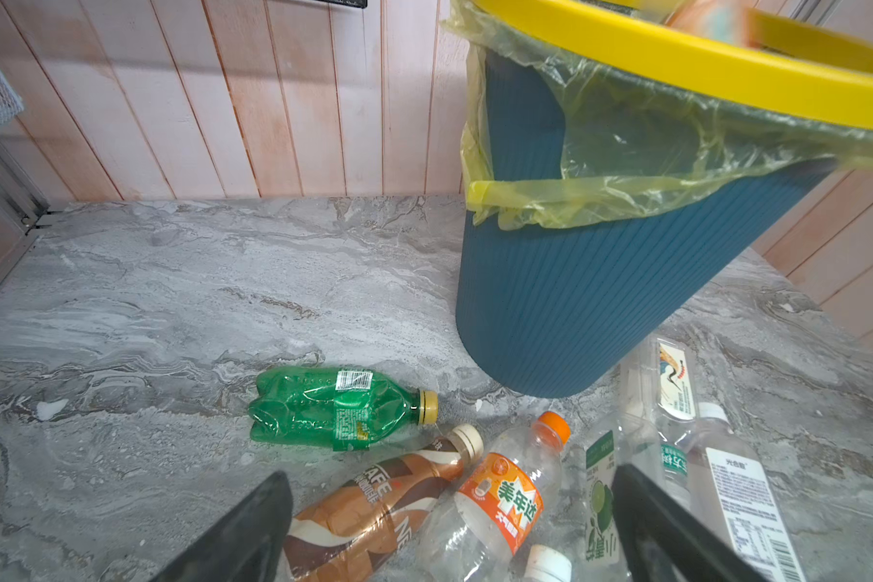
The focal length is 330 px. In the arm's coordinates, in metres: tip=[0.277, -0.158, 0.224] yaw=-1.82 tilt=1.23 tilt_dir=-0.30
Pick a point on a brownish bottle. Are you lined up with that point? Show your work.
Brownish bottle: pixel (349, 532)
Going straight down, the gripper lands at: (413, 580)
Gap right in the image ≈ -0.045 m
Gap up in the image ≈ 0.018 m
Image right, in the arm's axes = (cos(yaw), sin(yaw)) = (cos(-1.82), sin(-1.82)) = (-0.247, -0.969)
Image up, in the arm's axes = (-sin(yaw), cos(yaw)) = (0.969, -0.247)
Move = gap right * image right + gap up * image up = -0.045 * (-0.247, -0.969) + 0.018 * (0.969, -0.247) = (0.029, 0.039) m
New position = tip + move = (0.277, -0.158) + (0.029, 0.039) = (0.306, -0.119) m
Distance to move = sqrt(0.029^2 + 0.039^2) = 0.049 m
Lined up (within 0.02 m)? 0.049 >= 0.02, so no
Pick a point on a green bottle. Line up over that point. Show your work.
Green bottle: pixel (340, 409)
Going straight down, the gripper lands at: (413, 580)
Gap right in the image ≈ -0.073 m
Gap up in the image ≈ 0.107 m
Image right, in the arm's axes = (cos(yaw), sin(yaw)) = (cos(-1.82), sin(-1.82)) = (-0.247, -0.969)
Image up, in the arm's axes = (-sin(yaw), cos(yaw)) = (0.969, -0.247)
Move = gap right * image right + gap up * image up = -0.073 * (-0.247, -0.969) + 0.107 * (0.969, -0.247) = (0.122, 0.044) m
New position = tip + move = (0.277, -0.158) + (0.122, 0.044) = (0.399, -0.114) m
Distance to move = sqrt(0.122^2 + 0.044^2) = 0.130 m
Lined up before moving (within 0.02 m)? 0.130 >= 0.02, so no
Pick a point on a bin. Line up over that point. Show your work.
Bin: pixel (579, 267)
Going straight down, the gripper lands at: (413, 580)
Gap right in the image ≈ 0.093 m
Gap up in the image ≈ 0.136 m
Image right, in the arm's axes = (cos(yaw), sin(yaw)) = (cos(-1.82), sin(-1.82)) = (-0.247, -0.969)
Image up, in the arm's axes = (-sin(yaw), cos(yaw)) = (0.969, -0.247)
Move = gap right * image right + gap up * image up = 0.093 * (-0.247, -0.969) + 0.136 * (0.969, -0.247) = (0.109, -0.124) m
New position = tip + move = (0.277, -0.158) + (0.109, -0.124) = (0.386, -0.282) m
Distance to move = sqrt(0.109^2 + (-0.124)^2) = 0.165 m
Lined up before moving (within 0.02 m)? 0.165 >= 0.02, so no
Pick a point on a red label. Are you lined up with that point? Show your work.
Red label: pixel (498, 488)
Going straight down, the gripper lands at: (413, 580)
Gap right in the image ≈ 0.057 m
Gap up in the image ≈ 0.044 m
Image right, in the arm's axes = (cos(yaw), sin(yaw)) = (cos(-1.82), sin(-1.82)) = (-0.247, -0.969)
Image up, in the arm's axes = (-sin(yaw), cos(yaw)) = (0.969, -0.247)
Move = gap right * image right + gap up * image up = 0.057 * (-0.247, -0.969) + 0.044 * (0.969, -0.247) = (0.029, -0.066) m
New position = tip + move = (0.277, -0.158) + (0.029, -0.066) = (0.306, -0.224) m
Distance to move = sqrt(0.029^2 + (-0.066)^2) = 0.072 m
Lined up (within 0.02 m)? 0.072 >= 0.02, so no
